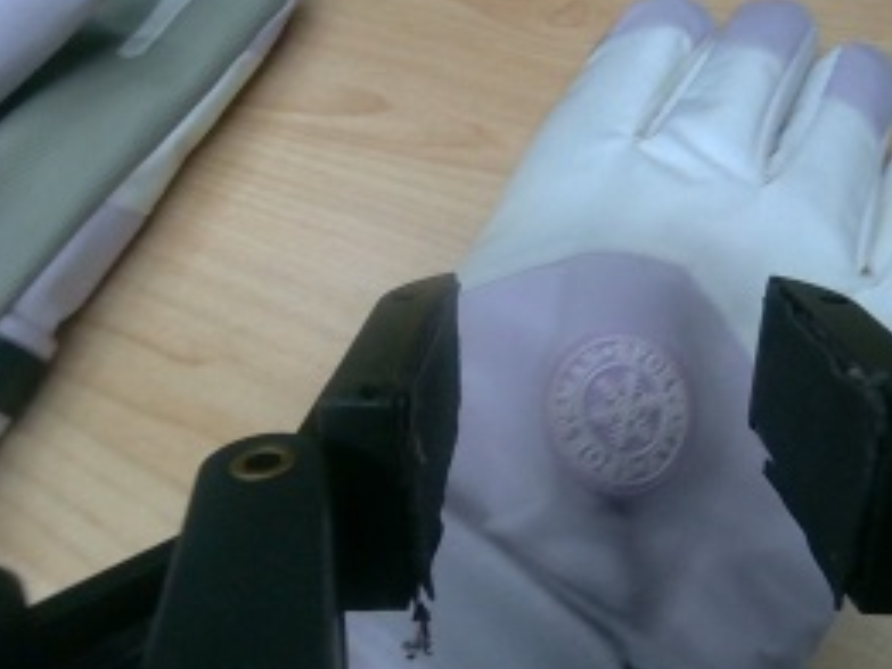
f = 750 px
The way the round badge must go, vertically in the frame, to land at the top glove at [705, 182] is up.
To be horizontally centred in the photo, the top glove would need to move left.
